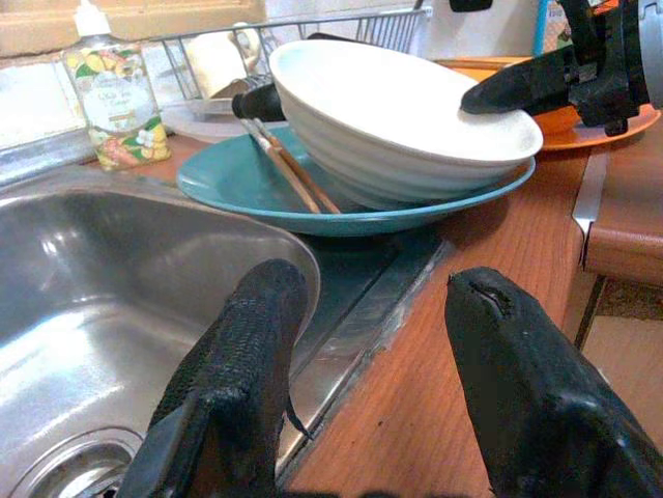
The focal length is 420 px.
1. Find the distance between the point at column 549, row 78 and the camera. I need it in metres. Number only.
0.25
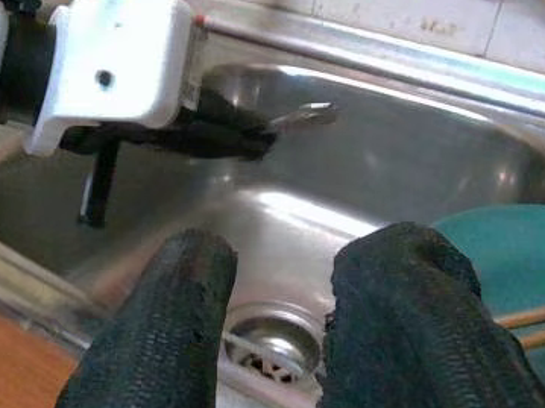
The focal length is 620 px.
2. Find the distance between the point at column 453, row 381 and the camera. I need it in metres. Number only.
0.06
